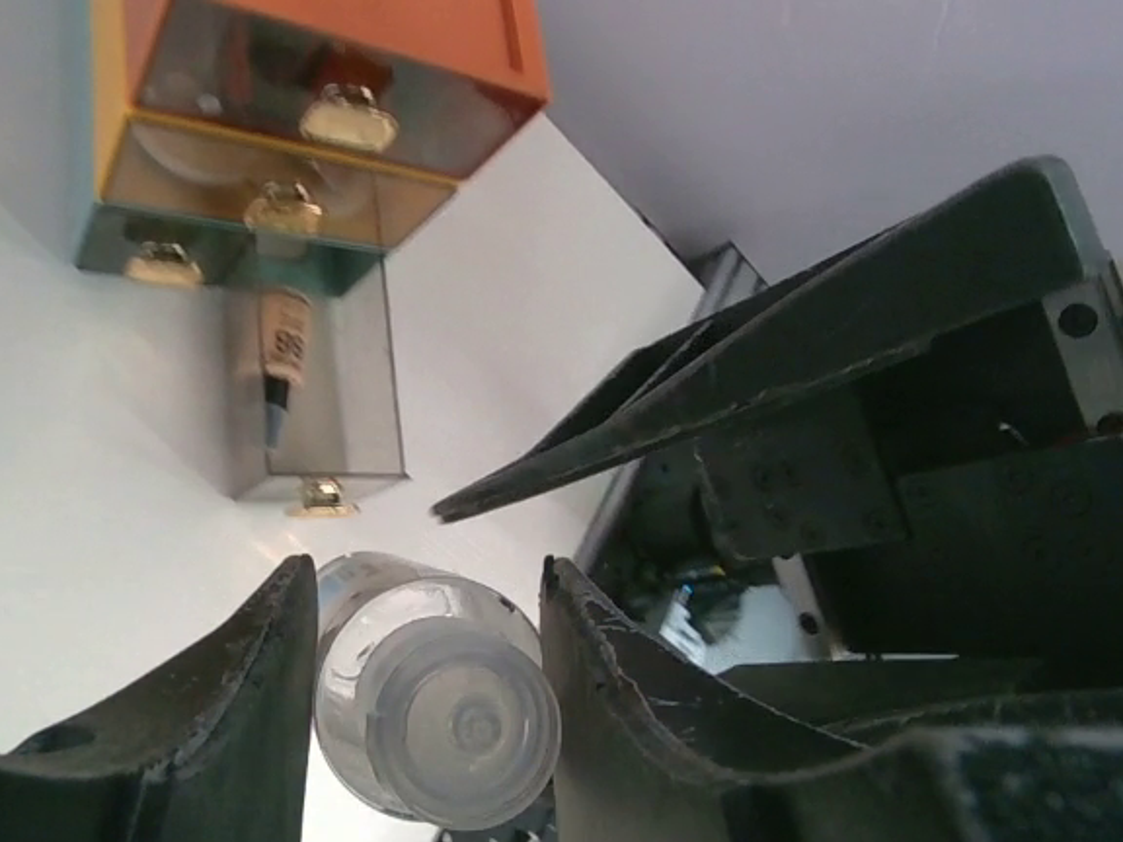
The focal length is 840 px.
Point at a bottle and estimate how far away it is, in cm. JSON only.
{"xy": [439, 729], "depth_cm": 12.0}
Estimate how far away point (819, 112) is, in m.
0.656
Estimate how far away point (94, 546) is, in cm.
43.0
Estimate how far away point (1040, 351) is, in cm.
15.3
